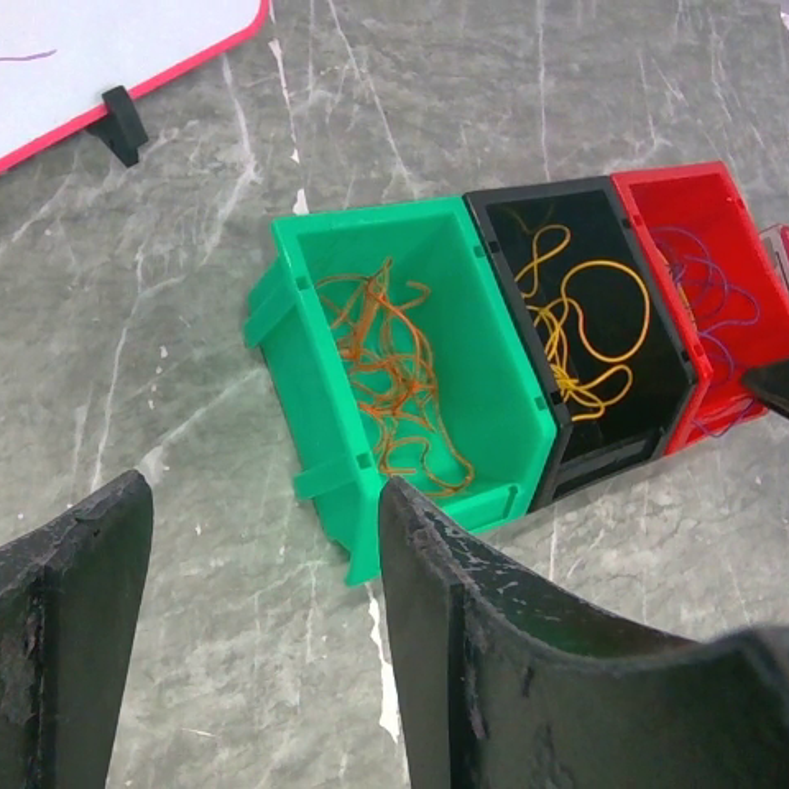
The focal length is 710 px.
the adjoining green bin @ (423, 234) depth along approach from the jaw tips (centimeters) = 23.8
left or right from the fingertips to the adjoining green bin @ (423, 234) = right
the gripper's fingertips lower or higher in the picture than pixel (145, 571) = higher
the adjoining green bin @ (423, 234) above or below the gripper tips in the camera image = above
